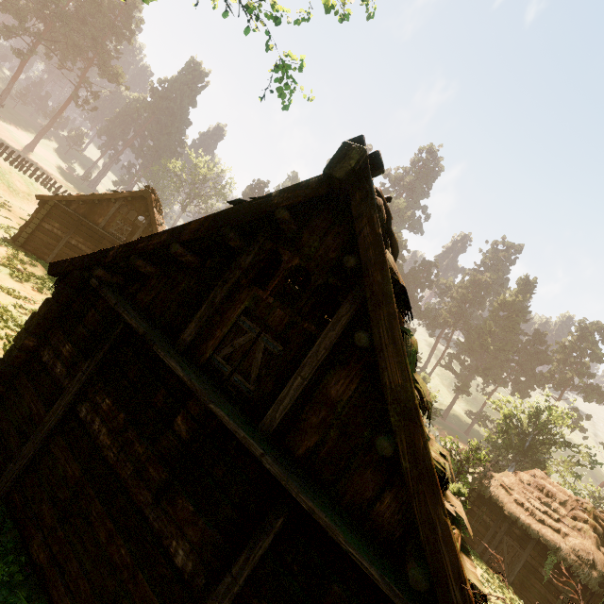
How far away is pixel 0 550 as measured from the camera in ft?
14.7

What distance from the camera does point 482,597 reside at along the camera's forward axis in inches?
122

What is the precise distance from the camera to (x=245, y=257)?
205 inches

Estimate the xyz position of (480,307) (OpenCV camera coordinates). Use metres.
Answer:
(39.94, 1.16, 67.44)

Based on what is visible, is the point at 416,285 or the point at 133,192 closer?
the point at 133,192

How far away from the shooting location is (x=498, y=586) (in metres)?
15.6

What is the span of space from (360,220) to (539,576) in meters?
23.2

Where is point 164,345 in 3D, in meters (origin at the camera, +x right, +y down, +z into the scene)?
(-2.24, 0.71, 4.92)

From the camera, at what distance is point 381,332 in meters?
3.65

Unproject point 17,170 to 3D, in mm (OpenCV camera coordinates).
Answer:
(-29223, -13521, 31016)

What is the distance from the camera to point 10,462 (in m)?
5.30

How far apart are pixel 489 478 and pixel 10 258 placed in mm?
31196

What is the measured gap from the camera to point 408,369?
3.44 m

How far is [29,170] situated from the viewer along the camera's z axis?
34.4m

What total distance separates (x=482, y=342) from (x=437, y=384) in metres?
27.5

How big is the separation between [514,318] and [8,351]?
67.9 m

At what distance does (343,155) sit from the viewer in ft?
13.8

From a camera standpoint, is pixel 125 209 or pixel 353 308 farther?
pixel 125 209

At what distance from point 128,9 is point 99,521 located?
278 ft

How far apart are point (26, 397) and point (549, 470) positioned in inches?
1523

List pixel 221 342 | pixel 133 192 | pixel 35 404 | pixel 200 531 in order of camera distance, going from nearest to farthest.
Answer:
1. pixel 200 531
2. pixel 221 342
3. pixel 35 404
4. pixel 133 192

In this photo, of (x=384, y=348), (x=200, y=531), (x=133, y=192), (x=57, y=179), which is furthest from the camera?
(x=57, y=179)

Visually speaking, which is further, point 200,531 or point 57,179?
point 57,179
